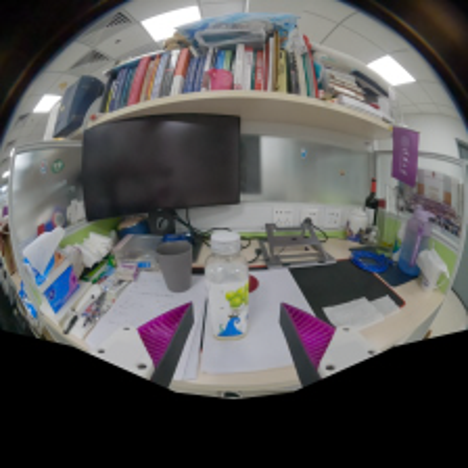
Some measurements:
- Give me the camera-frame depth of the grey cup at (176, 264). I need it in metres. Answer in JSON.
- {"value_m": 0.362}
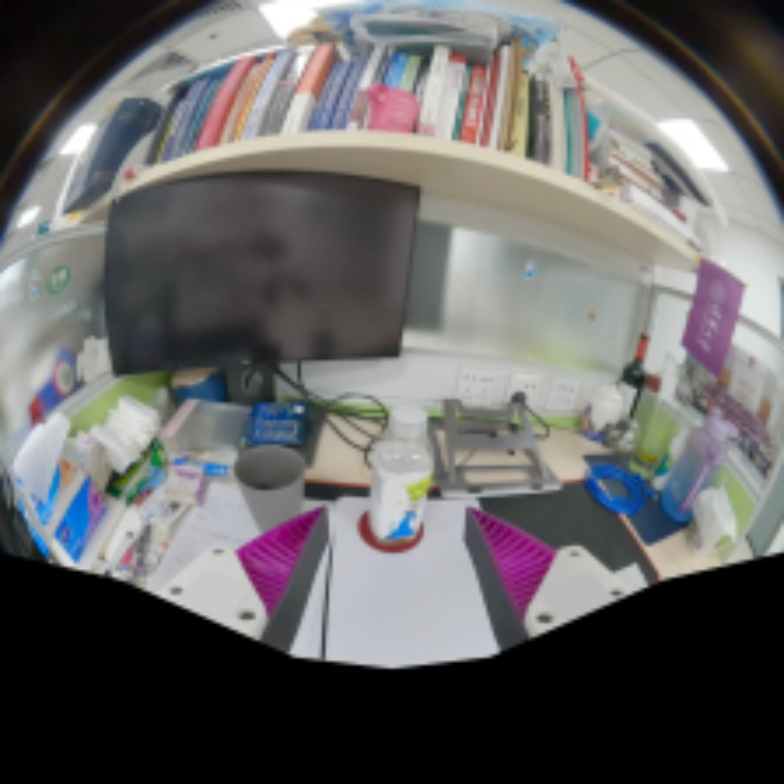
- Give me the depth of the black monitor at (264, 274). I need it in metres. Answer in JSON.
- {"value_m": 0.427}
